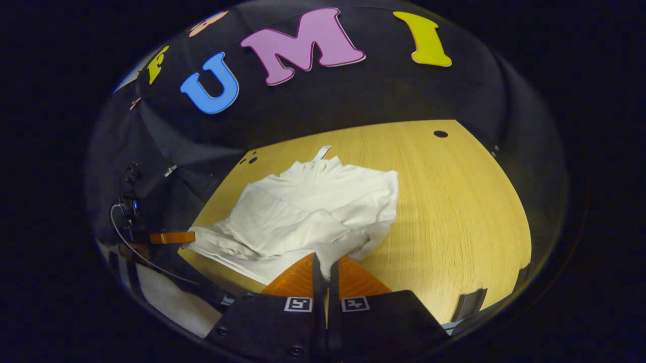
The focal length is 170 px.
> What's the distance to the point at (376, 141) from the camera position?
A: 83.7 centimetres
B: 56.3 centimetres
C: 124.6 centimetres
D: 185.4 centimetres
B
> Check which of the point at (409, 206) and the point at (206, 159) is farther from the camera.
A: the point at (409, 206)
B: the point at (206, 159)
B
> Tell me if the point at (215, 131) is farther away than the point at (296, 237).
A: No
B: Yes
B
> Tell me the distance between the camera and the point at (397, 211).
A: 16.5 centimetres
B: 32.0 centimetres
B
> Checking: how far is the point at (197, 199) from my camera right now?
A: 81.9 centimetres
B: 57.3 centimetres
A
